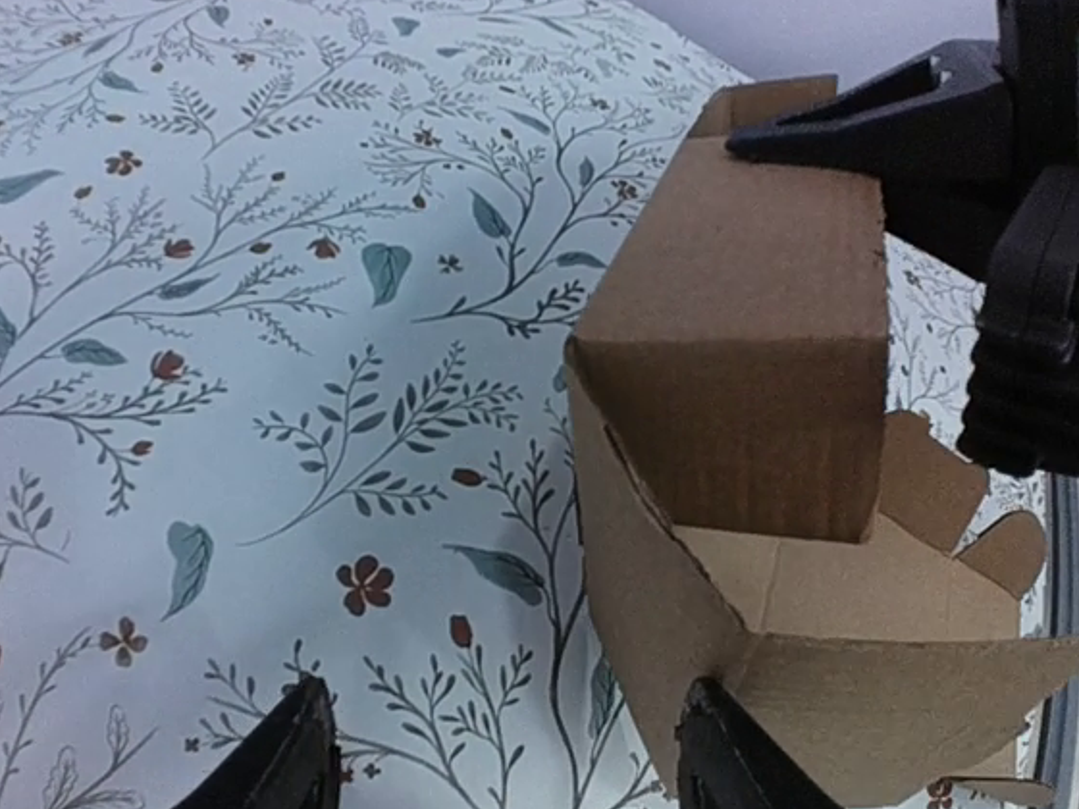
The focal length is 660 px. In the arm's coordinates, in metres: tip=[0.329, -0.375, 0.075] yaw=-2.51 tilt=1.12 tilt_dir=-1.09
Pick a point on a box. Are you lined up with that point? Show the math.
Box: pixel (771, 526)
Spot straight below the gripper: (418, 754)
Error right in the image ≈ 0.052 m
Error up in the image ≈ 0.036 m
Image right, in the arm's axes = (cos(yaw), sin(yaw)) = (cos(-2.51), sin(-2.51)) = (-0.807, -0.590)
Image up, in the arm's axes = (-sin(yaw), cos(yaw)) = (0.590, -0.807)
Move = error right × image right + error up × image up = 0.052 × (-0.807, -0.590) + 0.036 × (0.590, -0.807) = (-0.021, -0.060) m
Target = tip + move = (0.329, -0.375) + (-0.021, -0.060) = (0.308, -0.435) m
Length of the move = √((-0.021)² + (-0.060)²) = 0.064 m
Lined up (within 0.02 m)? 0.064 ≥ 0.02, so no
